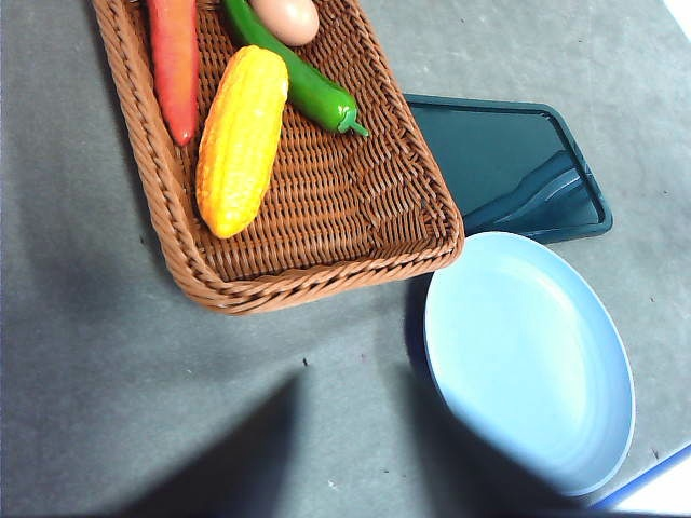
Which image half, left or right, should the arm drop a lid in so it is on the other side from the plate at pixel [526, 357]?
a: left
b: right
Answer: a: left
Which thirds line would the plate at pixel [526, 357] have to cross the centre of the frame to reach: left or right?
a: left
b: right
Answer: a: left
